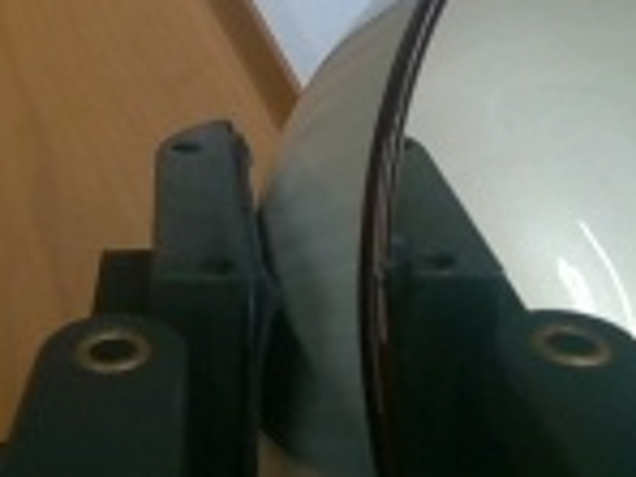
Who is nearer to the camera, the spot at (x=212, y=337) or the spot at (x=182, y=40)? Format: JSON Answer: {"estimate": "spot at (x=212, y=337)"}
What depth does the camera see the spot at (x=66, y=36) at? Answer in centimeters. Format: JSON Answer: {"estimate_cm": 26}
In the actual world, the spot at (x=131, y=49) is how far from the spot at (x=79, y=10)? Answer in centimeters. Format: JSON Answer: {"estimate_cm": 2}
is the camera less than 20cm away from the spot at (x=272, y=118)
Format: JSON Answer: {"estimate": false}
In the actual world, the spot at (x=19, y=105) is how far from the spot at (x=212, y=337)? Answer in centimeters. Format: JSON Answer: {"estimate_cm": 19}
What's the z-distance of the spot at (x=19, y=105) from the camera? Answer in centimeters. Format: JSON Answer: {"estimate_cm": 25}
